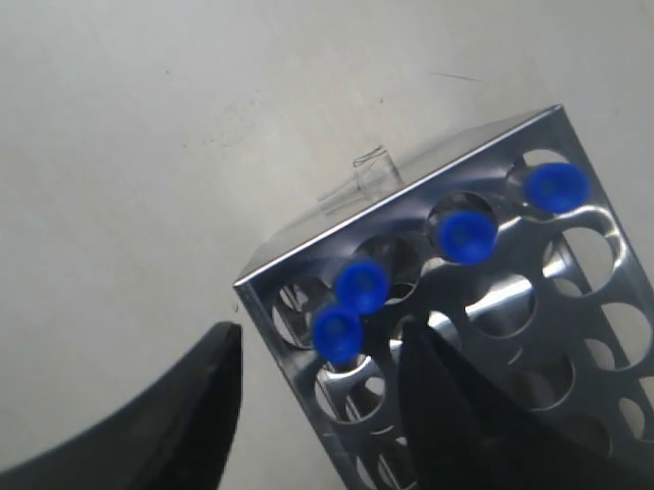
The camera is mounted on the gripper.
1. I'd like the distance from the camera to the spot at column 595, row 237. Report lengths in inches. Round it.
~6 inches.
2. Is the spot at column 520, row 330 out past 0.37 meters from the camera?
No.
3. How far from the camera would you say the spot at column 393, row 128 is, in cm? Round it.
~23 centimeters.
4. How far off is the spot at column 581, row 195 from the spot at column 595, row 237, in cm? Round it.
~5 centimeters.
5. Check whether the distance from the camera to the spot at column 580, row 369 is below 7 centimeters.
No.
